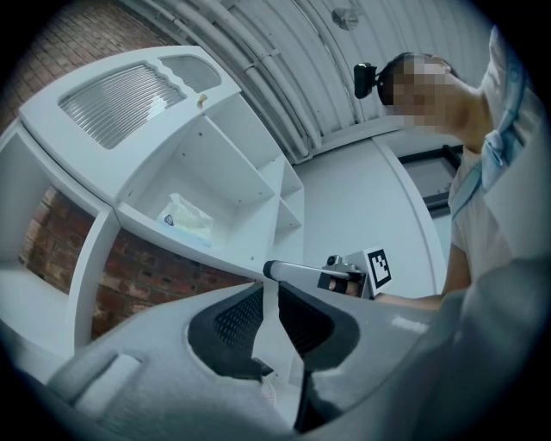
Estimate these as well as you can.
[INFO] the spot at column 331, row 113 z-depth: 120 cm.
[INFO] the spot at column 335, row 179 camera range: 120 cm.
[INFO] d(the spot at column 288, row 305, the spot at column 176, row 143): 47 cm.
